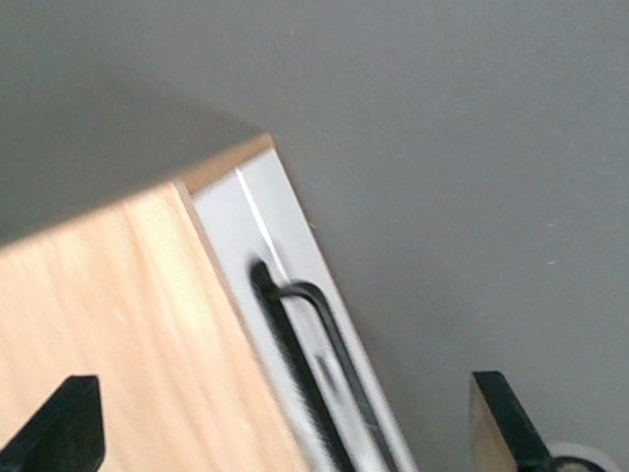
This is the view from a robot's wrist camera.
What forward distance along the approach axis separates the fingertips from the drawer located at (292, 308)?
239 millimeters.
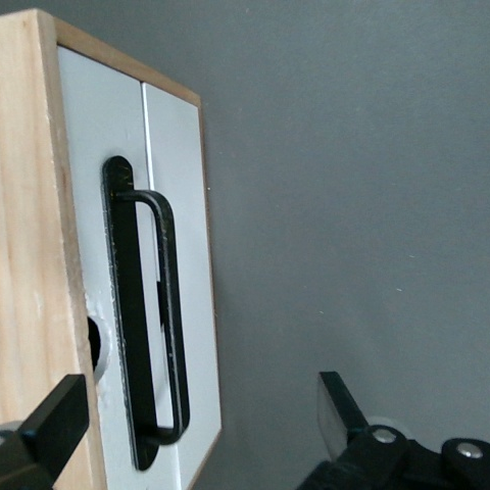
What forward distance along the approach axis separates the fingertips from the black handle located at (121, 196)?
78 millimeters.
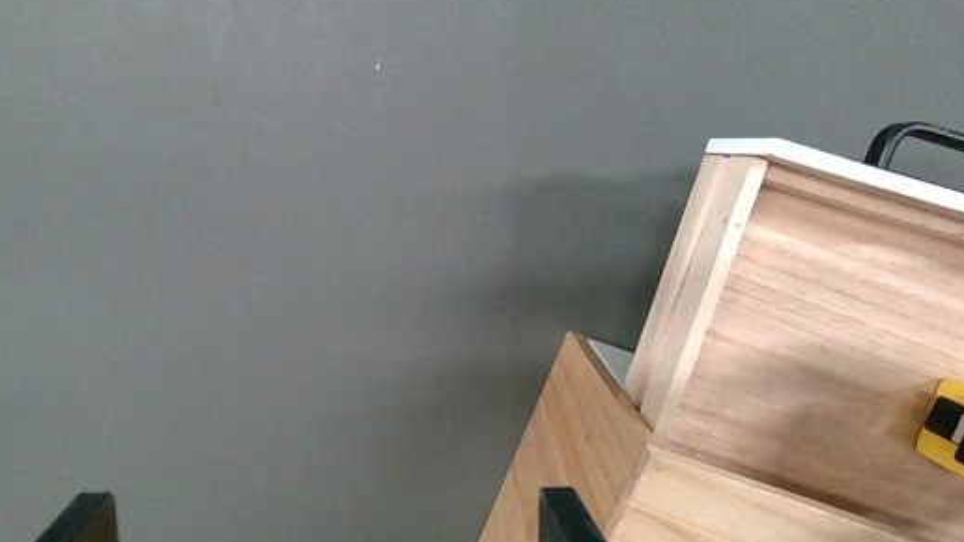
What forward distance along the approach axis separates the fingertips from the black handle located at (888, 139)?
235 millimeters.
